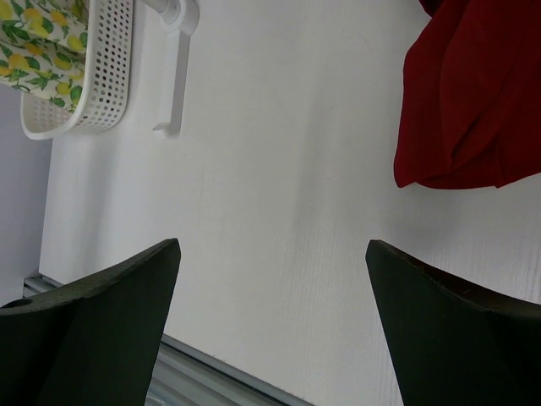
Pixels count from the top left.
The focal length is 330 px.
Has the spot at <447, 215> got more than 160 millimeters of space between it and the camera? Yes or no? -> Yes.
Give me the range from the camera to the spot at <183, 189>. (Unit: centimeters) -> About 47.0 centimeters.
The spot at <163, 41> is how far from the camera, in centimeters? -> About 51.7 centimeters.
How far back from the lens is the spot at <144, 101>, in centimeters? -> About 53.4 centimeters.
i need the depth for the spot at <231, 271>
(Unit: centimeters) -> About 41.6 centimeters.
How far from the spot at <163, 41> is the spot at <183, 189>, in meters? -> About 0.232 meters.
